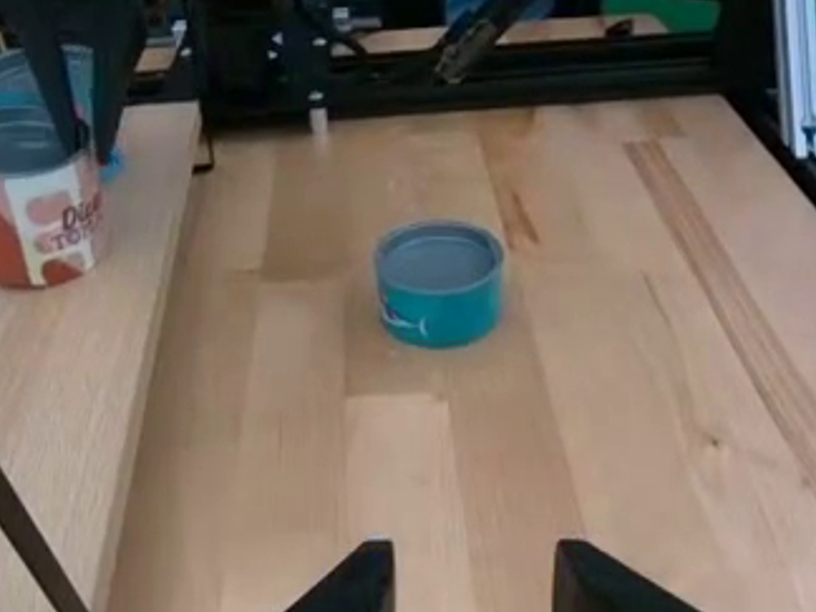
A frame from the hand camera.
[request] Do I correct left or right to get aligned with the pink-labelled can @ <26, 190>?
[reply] Left.
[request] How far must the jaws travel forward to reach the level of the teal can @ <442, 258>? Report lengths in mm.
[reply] 320 mm.
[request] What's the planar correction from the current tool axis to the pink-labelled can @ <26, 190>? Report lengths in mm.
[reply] Left by 168 mm / up by 33 mm.
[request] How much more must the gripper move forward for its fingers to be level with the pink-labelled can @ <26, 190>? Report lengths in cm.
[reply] 26.1 cm.
